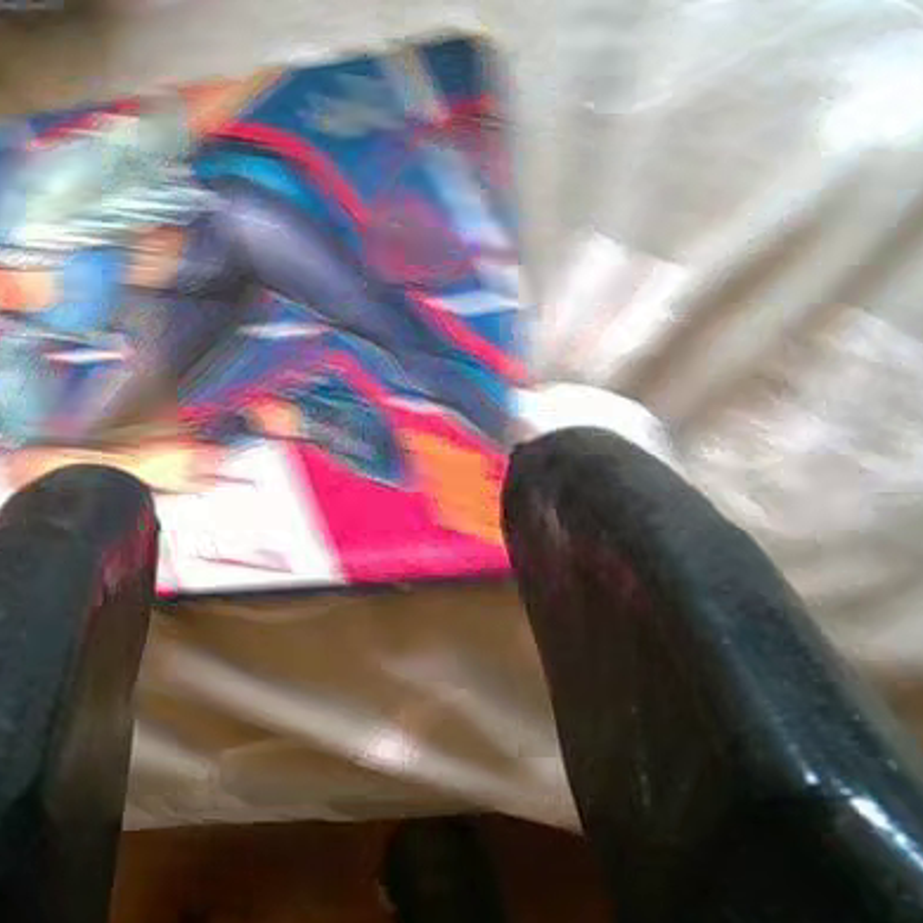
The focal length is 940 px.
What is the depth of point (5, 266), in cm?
28.9
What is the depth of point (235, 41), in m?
0.284
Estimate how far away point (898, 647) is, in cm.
25.7
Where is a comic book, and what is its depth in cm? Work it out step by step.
Location: (237, 294)
Edges: (153, 95), (183, 595)
Size in the image = √((183 − 153)² + (595 − 95)²) = 501 px
Physical size ≈ 15.2 cm
Distance = focal length × physical size ÷ size in the image = 940 × 15.2 ÷ 501 = 28.5 cm
